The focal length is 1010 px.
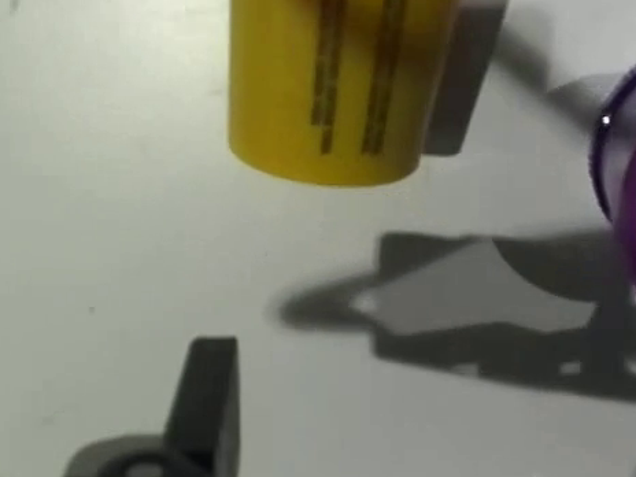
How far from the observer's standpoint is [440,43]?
17.9cm

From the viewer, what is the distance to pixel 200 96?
22.0 centimetres

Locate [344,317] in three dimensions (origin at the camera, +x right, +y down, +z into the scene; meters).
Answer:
(0.006, 0.018, 0.228)

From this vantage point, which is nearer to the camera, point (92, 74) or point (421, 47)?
point (421, 47)

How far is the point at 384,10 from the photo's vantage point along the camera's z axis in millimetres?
166

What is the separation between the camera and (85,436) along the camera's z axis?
0.248 m

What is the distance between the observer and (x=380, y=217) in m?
0.220

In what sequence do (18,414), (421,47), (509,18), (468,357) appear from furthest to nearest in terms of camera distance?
(18,414)
(468,357)
(509,18)
(421,47)

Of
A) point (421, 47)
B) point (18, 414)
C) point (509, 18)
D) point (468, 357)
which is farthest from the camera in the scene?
point (18, 414)

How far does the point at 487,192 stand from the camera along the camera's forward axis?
8.45 inches

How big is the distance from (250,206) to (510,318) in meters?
0.063

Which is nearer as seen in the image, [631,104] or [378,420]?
[631,104]

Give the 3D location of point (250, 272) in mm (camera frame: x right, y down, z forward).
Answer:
(-15, 8, 229)

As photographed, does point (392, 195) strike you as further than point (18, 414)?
No

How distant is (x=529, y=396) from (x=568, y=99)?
2.65 inches

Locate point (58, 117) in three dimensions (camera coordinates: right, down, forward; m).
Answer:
(-0.059, -0.027, 0.227)

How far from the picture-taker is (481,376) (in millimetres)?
227

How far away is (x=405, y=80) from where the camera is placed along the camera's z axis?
175 mm

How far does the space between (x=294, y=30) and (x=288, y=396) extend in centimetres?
9.8

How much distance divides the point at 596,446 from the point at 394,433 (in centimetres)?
4.6

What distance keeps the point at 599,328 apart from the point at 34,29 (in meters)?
0.140

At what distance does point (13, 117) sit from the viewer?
0.229 m

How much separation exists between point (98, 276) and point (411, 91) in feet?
0.316
